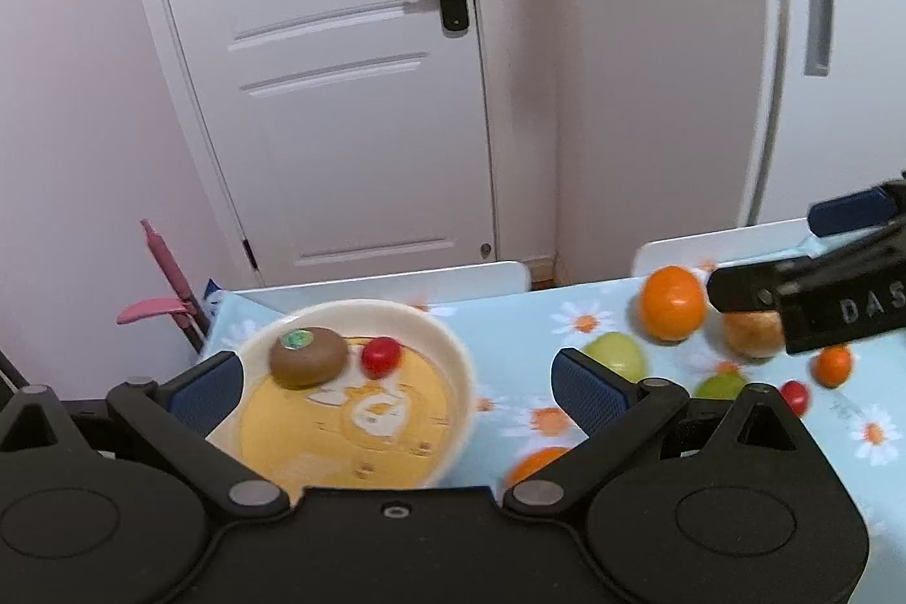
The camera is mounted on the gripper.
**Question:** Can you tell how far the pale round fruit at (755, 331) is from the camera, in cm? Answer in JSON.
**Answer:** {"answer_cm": 28.4}

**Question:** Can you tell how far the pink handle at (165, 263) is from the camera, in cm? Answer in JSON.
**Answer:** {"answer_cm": 52.3}

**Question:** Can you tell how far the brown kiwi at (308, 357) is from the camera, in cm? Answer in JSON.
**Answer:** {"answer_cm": 35.2}

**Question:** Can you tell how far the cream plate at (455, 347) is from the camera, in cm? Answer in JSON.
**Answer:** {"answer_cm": 34.2}

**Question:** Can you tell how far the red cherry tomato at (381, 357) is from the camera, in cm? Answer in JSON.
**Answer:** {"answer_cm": 35.6}

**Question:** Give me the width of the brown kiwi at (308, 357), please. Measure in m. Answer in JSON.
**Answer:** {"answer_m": 0.063}

